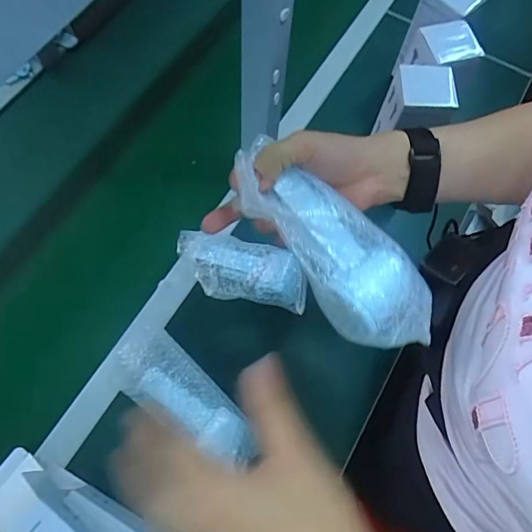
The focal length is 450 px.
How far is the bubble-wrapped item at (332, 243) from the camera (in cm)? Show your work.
Opposite edges: (259, 135), (428, 345)
Real span ~ 20.8 cm
Span in the image = sqrt((428 - 259)**2 + (345 - 135)**2) = 270 px
Distance = focal length * real span / span in the image = 450 * 20.8 / 270 = 34.7 cm
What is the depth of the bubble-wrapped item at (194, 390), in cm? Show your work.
Opposite edges: (128, 343), (244, 466)
Real span ~ 20.1 cm
Span in the image = sqrt((244 - 128)**2 + (466 - 343)**2) = 169 px
Distance = focal length * real span / span in the image = 450 * 20.1 / 169 = 53.5 cm
